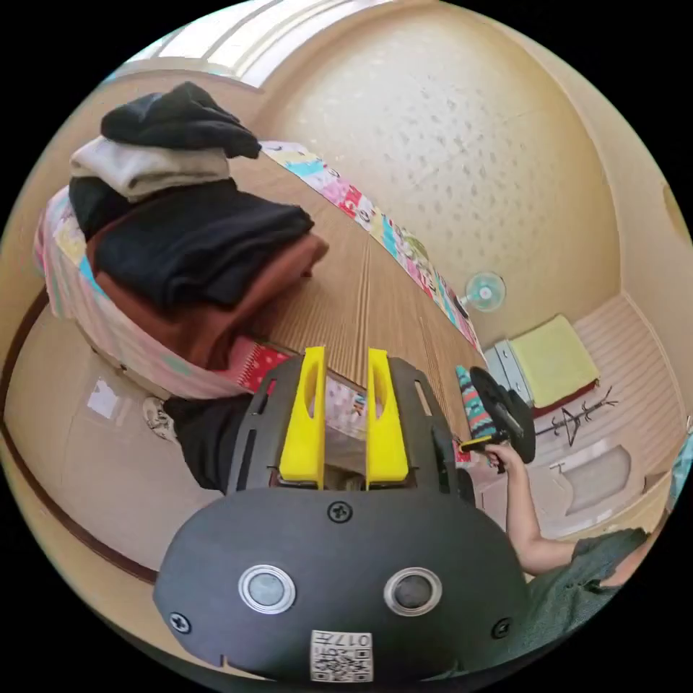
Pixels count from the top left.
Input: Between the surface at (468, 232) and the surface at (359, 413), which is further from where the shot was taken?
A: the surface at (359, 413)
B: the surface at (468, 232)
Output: B: the surface at (468, 232)
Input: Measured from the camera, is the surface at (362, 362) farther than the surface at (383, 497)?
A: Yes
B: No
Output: A: Yes
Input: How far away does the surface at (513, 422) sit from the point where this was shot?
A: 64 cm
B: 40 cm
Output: A: 64 cm
